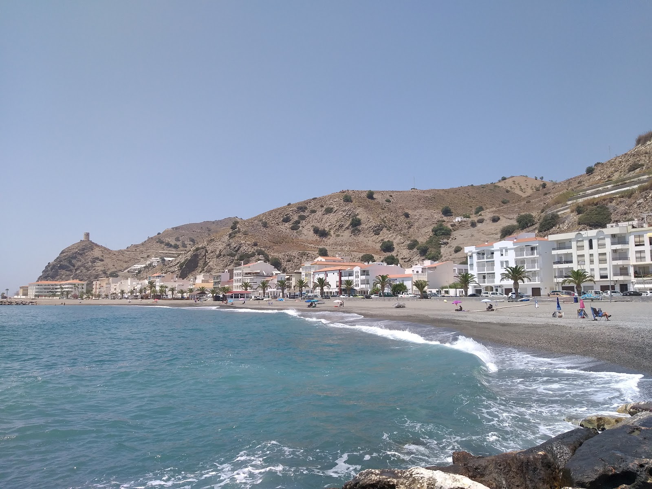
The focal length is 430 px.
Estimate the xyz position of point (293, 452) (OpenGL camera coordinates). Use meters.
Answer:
(-0.72, -4.60, -9.57)

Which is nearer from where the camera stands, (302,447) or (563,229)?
(302,447)

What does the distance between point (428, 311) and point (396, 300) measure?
2301cm

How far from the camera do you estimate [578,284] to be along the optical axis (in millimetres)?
51062

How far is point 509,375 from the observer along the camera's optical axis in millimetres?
15531

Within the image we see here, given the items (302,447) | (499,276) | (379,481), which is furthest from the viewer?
(499,276)

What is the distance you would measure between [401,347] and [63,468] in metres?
17.6

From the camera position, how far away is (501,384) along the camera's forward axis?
47.0 feet

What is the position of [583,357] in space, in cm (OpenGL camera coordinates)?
(1033, -452, -1739)

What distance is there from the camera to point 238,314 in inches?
2591

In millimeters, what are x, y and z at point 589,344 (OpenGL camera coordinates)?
(11860, -4504, -19500)

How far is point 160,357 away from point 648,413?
901 inches

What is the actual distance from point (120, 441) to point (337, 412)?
5.63m

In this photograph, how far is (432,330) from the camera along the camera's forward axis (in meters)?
29.8

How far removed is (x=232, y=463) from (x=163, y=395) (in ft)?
24.2

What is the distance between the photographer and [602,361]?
53.4 ft

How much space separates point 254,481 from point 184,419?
4.93m

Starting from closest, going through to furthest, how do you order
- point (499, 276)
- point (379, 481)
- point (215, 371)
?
point (379, 481)
point (215, 371)
point (499, 276)

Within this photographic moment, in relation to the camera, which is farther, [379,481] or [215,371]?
[215,371]

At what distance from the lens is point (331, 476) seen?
8.16 meters

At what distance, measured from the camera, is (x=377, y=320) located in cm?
4144

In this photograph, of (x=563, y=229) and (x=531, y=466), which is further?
(x=563, y=229)

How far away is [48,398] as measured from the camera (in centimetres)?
1516
